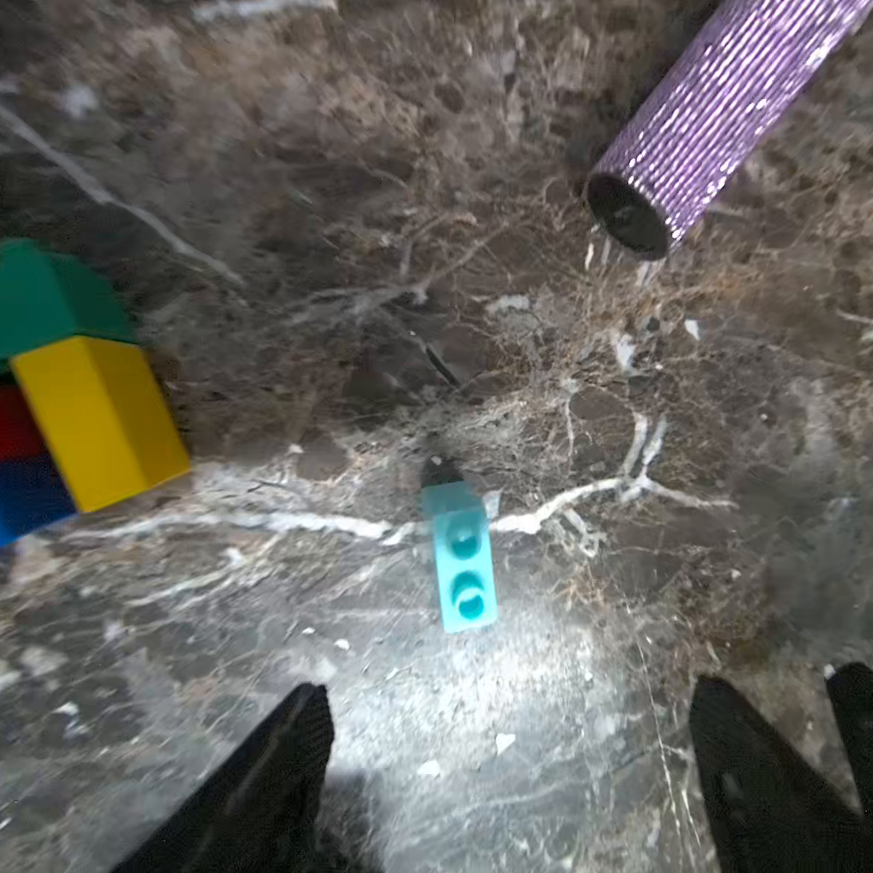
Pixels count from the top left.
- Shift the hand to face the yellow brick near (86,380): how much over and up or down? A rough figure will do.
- 0.10 meters left and 0.04 meters up
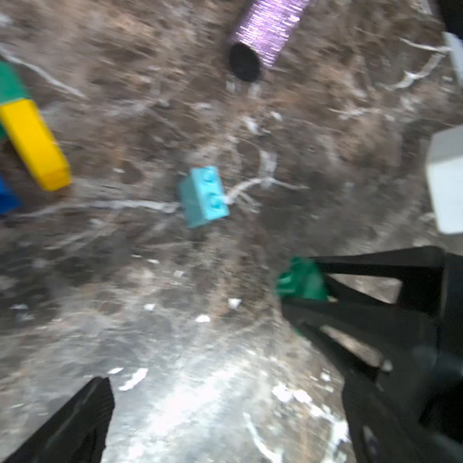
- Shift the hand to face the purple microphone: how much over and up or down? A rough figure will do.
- 0.04 meters right and 0.14 meters up
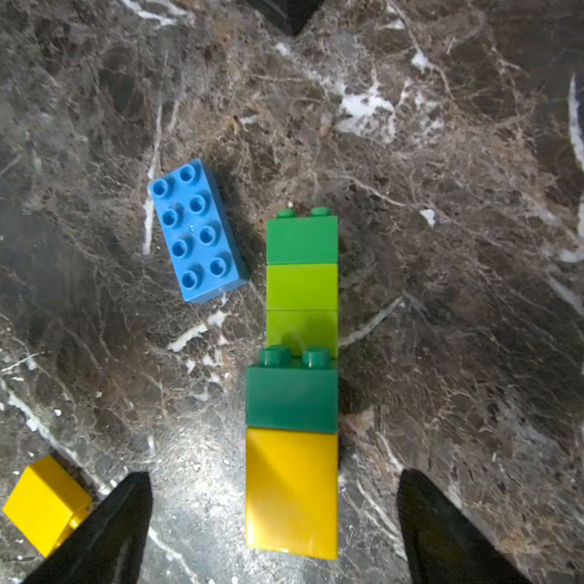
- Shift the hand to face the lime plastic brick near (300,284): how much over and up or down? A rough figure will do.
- 0.01 meters right and 0.03 meters up
